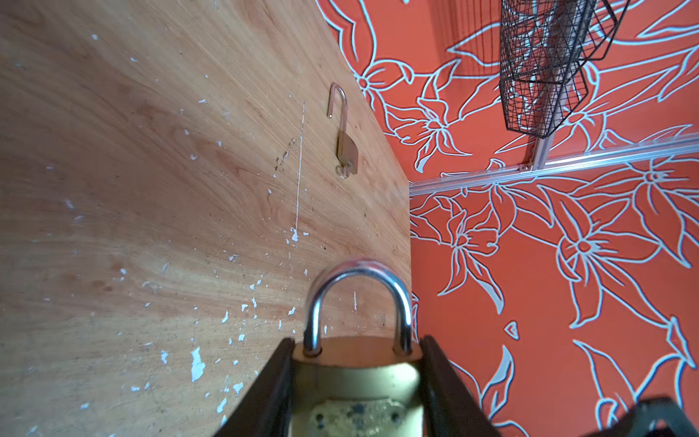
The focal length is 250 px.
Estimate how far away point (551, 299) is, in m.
0.65
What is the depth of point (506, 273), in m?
0.71
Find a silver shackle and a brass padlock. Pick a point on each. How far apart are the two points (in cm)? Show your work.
Silver shackle: at (367, 267), depth ≈ 8.2 cm
Brass padlock: at (355, 378), depth ≈ 7.5 cm
Difference across the image ≈ 3.1 cm
Depth difference = 8.2 − 7.5 = 0.7 cm
Straight-line distance = √(difference across the image² + depth difference²) = √(3.1² + 0.7²) = 3.2 cm
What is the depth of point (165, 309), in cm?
16.1
